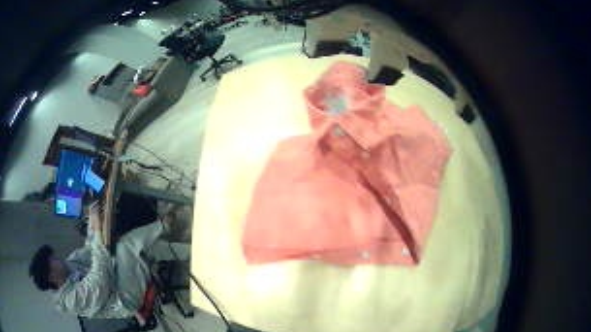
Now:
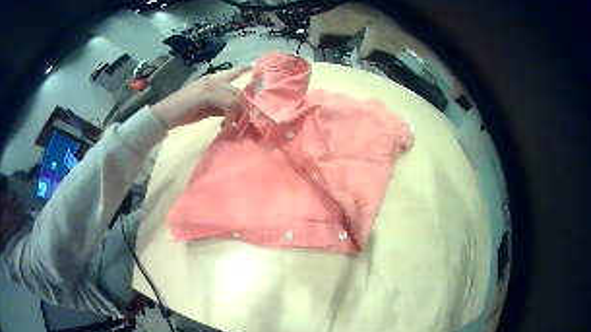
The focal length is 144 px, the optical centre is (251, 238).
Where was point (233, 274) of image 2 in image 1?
[309, 291]
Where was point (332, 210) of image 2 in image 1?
[398, 230]
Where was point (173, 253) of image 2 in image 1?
[241, 273]
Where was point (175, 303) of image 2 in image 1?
[246, 320]
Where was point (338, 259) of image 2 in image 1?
[398, 271]
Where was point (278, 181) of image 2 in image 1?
[351, 200]
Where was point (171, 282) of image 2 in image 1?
[241, 300]
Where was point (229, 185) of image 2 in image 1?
[301, 205]
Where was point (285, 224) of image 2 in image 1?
[361, 244]
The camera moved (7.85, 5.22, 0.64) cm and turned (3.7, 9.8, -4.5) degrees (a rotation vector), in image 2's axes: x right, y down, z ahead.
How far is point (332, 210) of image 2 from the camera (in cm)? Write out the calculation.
Same point in image 1: (398, 230)
Lens distortion: too large to triangulate
Depth by eye ≈ 17.6 cm
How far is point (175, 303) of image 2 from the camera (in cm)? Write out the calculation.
Same point in image 1: (246, 320)
Lens distortion: too large to triangulate
Depth by eye ≈ 24.4 cm
